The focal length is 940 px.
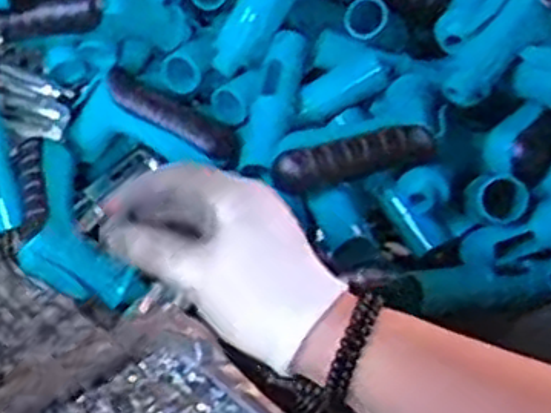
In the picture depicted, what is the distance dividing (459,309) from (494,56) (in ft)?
0.61

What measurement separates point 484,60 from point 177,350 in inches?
11.86

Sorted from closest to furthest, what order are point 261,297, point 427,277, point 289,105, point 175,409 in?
1. point 261,297
2. point 175,409
3. point 427,277
4. point 289,105

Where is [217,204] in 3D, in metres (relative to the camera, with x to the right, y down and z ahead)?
(-0.030, -0.001, 0.489)

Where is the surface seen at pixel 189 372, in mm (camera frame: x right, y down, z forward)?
(-53, 102, 573)

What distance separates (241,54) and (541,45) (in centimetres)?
21.0

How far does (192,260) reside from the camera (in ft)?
1.58

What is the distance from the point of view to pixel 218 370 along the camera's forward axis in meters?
0.56

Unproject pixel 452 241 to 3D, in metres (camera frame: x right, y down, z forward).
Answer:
(0.122, 0.026, 0.676)

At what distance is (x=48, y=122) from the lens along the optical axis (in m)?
0.70

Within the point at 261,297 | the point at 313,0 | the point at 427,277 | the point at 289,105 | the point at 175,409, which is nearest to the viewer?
the point at 261,297

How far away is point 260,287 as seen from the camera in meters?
0.48

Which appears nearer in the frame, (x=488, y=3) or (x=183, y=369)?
(x=183, y=369)

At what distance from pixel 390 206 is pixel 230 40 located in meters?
0.17

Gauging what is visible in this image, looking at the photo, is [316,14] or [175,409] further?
[316,14]

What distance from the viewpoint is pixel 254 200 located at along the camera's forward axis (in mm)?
490

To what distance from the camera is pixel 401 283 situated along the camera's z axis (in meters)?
0.62

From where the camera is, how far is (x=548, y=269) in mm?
661

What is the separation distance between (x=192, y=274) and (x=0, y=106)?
301 mm

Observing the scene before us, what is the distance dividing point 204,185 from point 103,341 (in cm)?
14.7

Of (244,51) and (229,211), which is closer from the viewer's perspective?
(229,211)

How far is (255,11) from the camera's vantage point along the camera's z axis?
27.89 inches

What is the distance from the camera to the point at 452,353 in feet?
1.58
